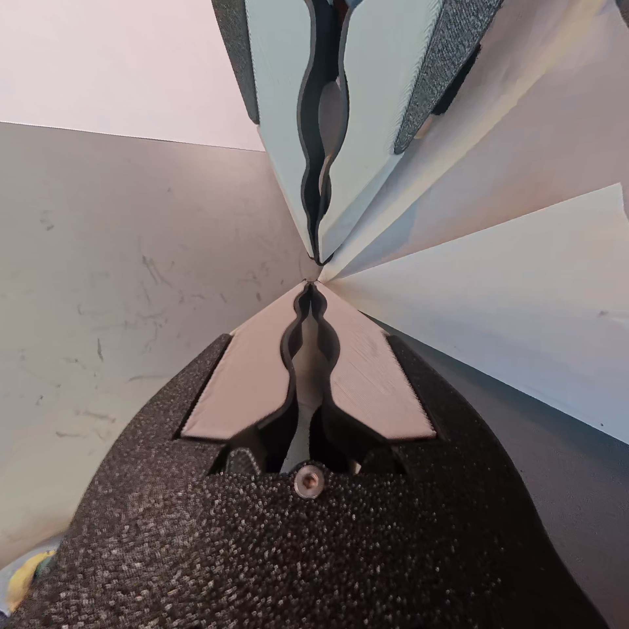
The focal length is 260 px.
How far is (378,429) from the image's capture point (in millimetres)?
66

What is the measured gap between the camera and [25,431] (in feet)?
0.527

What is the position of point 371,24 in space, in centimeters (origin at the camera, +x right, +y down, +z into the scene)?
(1.7, -8.4, 7.6)

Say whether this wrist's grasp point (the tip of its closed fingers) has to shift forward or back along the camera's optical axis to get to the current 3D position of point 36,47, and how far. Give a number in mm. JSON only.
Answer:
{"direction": "forward", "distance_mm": 47}

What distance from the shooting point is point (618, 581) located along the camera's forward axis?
119 mm

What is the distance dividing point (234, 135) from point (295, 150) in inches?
3.66

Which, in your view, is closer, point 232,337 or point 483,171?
point 232,337

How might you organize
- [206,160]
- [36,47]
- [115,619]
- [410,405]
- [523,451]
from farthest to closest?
[36,47]
[206,160]
[523,451]
[410,405]
[115,619]

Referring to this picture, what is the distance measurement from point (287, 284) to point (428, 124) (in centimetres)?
12.7

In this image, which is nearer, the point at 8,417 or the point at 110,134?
the point at 8,417

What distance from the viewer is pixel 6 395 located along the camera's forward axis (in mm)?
165

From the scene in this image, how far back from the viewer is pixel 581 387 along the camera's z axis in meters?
0.128

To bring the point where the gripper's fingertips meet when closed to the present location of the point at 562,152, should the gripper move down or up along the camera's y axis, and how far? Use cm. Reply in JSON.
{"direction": "up", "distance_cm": 7.6}

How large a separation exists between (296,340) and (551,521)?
150 millimetres

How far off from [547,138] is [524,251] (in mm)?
69

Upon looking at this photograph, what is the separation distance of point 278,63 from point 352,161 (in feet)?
0.133

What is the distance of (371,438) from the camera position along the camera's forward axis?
65mm

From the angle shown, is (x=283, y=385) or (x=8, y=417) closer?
(x=283, y=385)

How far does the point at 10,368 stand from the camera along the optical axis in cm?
16.7

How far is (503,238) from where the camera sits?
14.5cm

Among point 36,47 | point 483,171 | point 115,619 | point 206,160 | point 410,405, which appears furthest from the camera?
point 36,47

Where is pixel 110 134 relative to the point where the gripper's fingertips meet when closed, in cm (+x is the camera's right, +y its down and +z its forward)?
(-14.1, -11.0, 3.0)

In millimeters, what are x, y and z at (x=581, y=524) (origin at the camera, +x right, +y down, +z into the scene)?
(125, 99, 124)

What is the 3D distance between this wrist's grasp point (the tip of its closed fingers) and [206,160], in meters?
0.113

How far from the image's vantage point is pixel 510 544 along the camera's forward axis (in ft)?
0.146

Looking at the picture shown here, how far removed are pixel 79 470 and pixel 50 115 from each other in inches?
9.59

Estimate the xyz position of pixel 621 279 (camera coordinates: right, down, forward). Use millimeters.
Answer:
(158, -18, 135)
